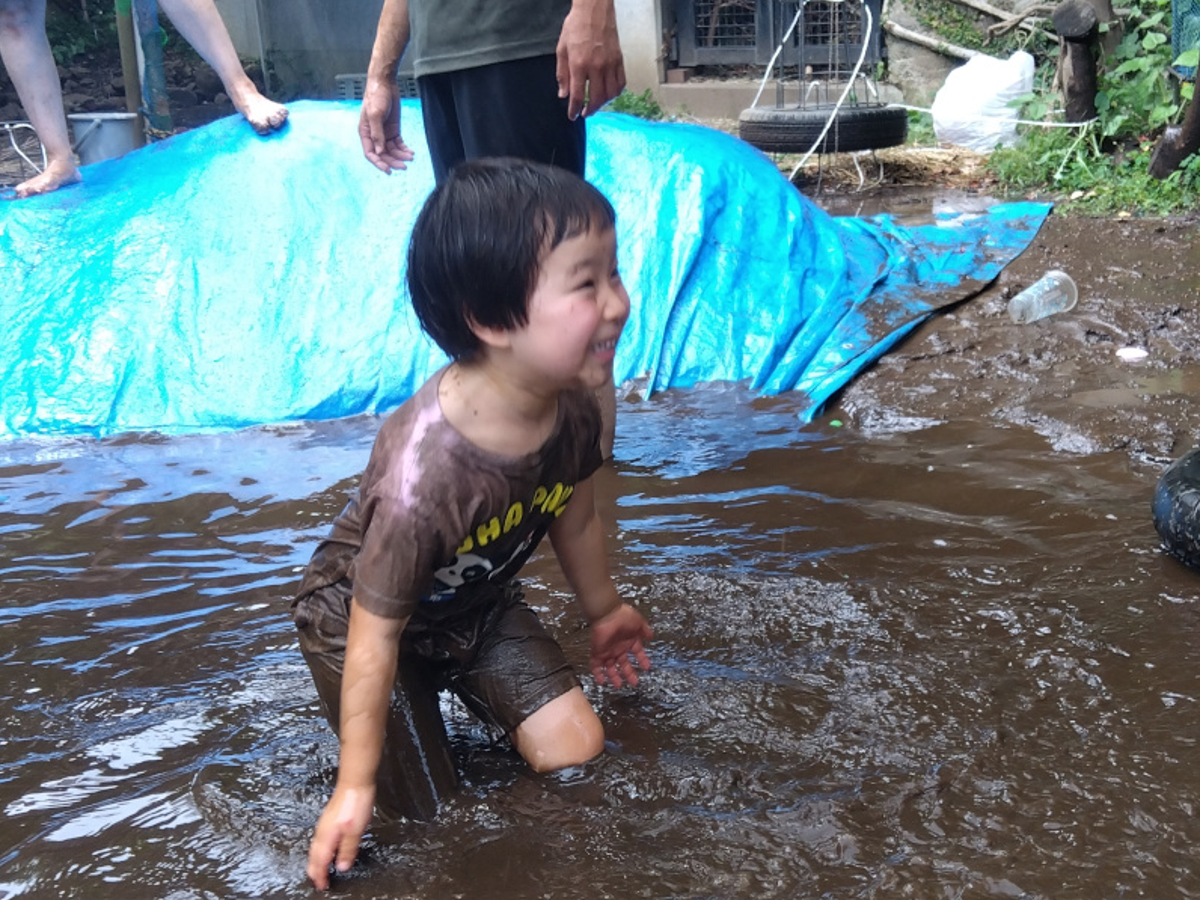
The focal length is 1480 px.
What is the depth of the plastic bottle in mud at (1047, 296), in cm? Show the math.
Opposite edges: (1007, 309), (1076, 285)
Real span ≈ 26.2 cm
Span in the image = sqrt((1076 - 1007)^2 + (309 - 285)^2) = 73 px
Distance from the camera = focal length * real span / span in the image = 1480 * 26.2 / 73 = 531.2 cm
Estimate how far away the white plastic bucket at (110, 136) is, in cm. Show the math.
Opposite edges: (71, 137), (144, 137)
Real span ≈ 30.6 cm
Span in the image = 144 - 71 = 73 px
Distance from the camera = focal length * real span / span in the image = 1480 * 30.6 / 73 = 620.4 cm
